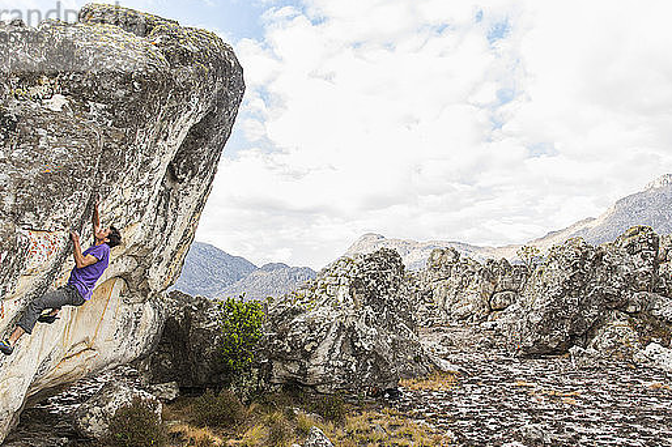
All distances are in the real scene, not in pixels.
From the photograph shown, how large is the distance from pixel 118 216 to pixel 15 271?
3509mm

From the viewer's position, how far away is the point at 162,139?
12584 mm

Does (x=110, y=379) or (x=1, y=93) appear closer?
(x=1, y=93)

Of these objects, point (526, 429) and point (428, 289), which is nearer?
point (526, 429)

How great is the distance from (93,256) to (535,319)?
3187cm

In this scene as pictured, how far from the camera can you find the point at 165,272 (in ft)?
57.5

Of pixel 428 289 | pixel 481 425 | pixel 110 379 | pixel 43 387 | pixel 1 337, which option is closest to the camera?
pixel 1 337

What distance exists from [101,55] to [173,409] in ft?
46.2

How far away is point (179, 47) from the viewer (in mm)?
12946

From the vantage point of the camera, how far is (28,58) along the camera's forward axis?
33.4ft

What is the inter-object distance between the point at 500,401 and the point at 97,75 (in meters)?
21.0

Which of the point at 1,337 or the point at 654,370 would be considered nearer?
the point at 1,337

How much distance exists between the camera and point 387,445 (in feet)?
52.3

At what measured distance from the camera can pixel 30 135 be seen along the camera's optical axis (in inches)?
377

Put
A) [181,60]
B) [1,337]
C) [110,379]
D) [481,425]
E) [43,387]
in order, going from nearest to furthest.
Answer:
[1,337] < [181,60] < [43,387] < [481,425] < [110,379]

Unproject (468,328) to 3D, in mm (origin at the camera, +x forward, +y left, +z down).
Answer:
(50299, -14732, 11706)

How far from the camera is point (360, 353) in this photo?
20.6 meters

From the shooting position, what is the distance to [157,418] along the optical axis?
1563 centimetres

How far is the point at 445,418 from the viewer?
62.4 ft

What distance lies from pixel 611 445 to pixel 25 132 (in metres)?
19.7

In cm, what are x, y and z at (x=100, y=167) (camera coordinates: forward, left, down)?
(1048, 535, -125)

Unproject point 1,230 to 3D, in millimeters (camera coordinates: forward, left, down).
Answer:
(8413, 6099, 139)

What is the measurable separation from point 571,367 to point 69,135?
3120 centimetres
